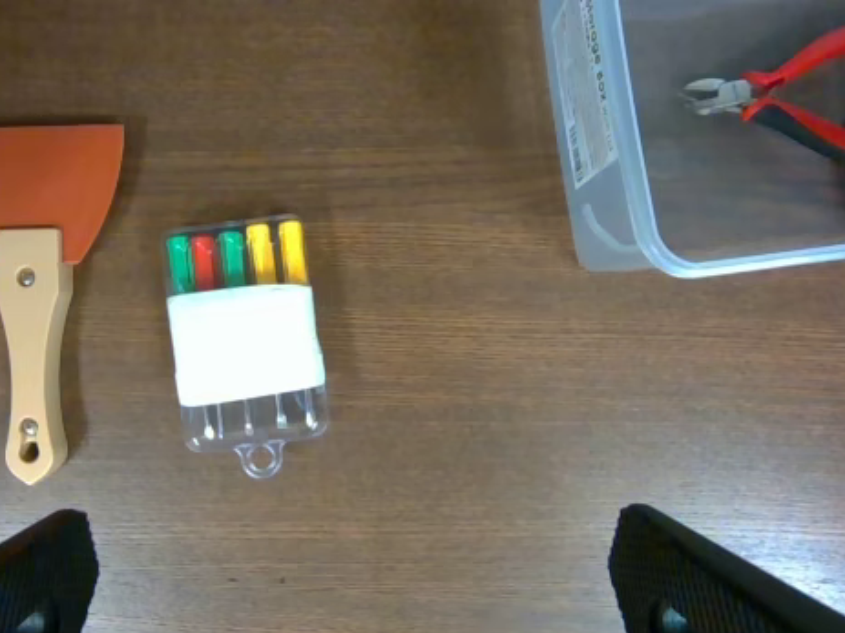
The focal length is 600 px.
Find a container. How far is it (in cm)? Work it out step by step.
Location: (249, 356)
Endpoints: (231, 223), (263, 477)
Size in pixels = √((263 − 231)² + (477 − 223)²) = 256 px
Actual size ≈ 13.1 cm
Distance = focal length × actual size / size in pixels = 600 × 13.1 / 256 = 30.7 cm
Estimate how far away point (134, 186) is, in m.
0.312
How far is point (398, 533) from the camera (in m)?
0.310
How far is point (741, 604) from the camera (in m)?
0.065
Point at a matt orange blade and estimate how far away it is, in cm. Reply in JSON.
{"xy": [24, 176], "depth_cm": 29.9}
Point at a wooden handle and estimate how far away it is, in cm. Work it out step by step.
Location: (33, 274)
Endpoints: (32, 230), (32, 484)
Size in pixels = 484 − 230 = 254 px
Actual size ≈ 12.7 cm
Distance = focal length × actual size / size in pixels = 600 × 12.7 / 254 = 30.0 cm
